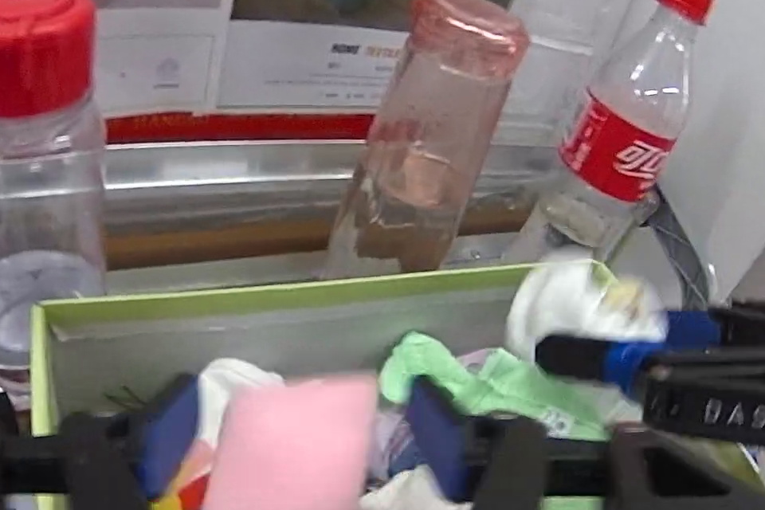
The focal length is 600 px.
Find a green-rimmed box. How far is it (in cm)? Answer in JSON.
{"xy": [219, 306], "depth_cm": 22.7}
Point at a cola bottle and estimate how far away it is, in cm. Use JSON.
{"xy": [629, 127], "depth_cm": 28.6}
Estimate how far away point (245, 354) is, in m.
0.249
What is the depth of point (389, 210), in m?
0.280
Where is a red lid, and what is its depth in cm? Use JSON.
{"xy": [16, 60], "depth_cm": 14.9}
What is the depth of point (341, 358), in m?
0.273
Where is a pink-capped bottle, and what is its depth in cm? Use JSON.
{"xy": [435, 133], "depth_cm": 25.6}
